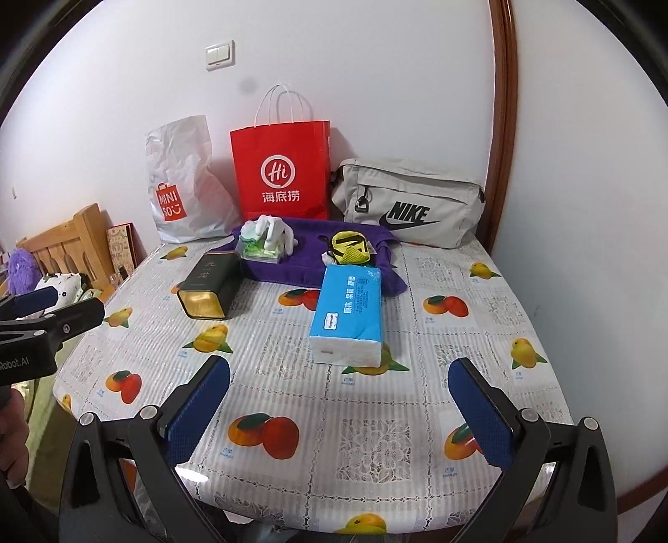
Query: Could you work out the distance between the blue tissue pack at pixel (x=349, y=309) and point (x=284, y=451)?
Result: Approximately 19.2 cm
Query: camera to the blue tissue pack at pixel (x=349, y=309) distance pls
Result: Approximately 33.0 cm
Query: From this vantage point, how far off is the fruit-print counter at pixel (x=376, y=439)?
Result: Approximately 24.5 cm
